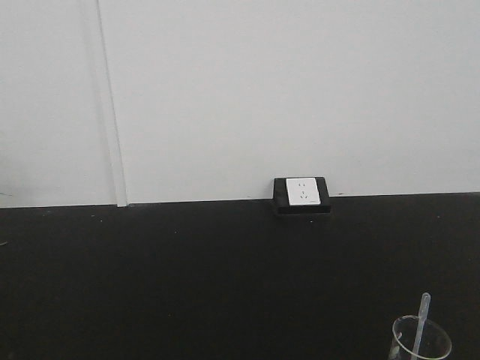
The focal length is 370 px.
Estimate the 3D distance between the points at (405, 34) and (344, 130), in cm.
27.7
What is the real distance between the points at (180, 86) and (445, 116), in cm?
72.9
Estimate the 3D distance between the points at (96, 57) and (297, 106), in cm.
51.7
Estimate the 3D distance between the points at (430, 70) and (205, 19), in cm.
59.6
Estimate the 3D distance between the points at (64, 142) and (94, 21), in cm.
32.5
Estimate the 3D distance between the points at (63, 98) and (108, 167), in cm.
20.9
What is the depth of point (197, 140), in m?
1.00
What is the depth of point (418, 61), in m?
0.96
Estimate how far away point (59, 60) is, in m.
0.89
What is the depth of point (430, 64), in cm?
96.3
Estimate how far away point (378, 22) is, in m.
0.91
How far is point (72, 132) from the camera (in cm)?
97.6
